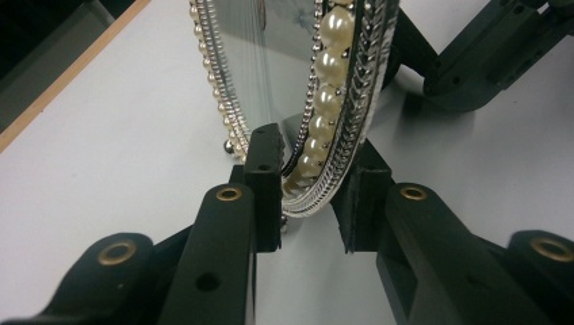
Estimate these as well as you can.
What depth would a depth sensor at the camera report for the spot at (440, 29)? Answer in m. A rough figure will do. Format: JSON Answer: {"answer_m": 0.19}
Camera distance of the spot at (106, 69)? Answer in m. A rough figure will do. Format: JSON Answer: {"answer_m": 0.32}
Between the spot at (282, 44) and the spot at (389, 145), how far is it? Answer in m. A rough figure will do. Format: JSON Answer: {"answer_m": 0.08}
The spot at (471, 125) is how far from the spot at (106, 69)? Answer in m. A rough figure will do. Format: JSON Answer: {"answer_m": 0.35}
Depth estimate for the spot at (102, 226), please. Answer in m. A rough figure will do. Format: JSON Answer: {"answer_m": 0.19}
